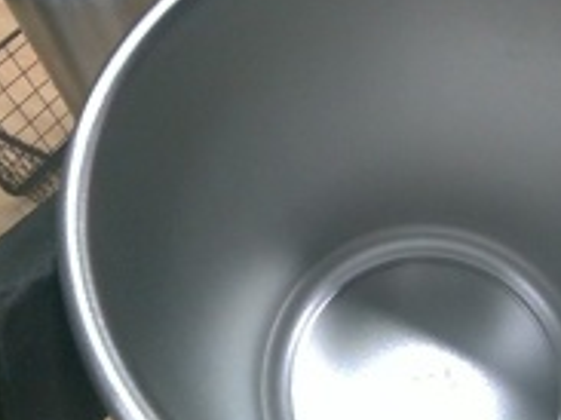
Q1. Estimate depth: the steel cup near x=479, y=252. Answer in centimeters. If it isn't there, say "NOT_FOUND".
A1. 11.4

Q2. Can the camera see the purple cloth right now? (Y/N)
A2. N.

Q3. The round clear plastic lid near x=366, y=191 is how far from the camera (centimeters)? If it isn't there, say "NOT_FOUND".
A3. NOT_FOUND

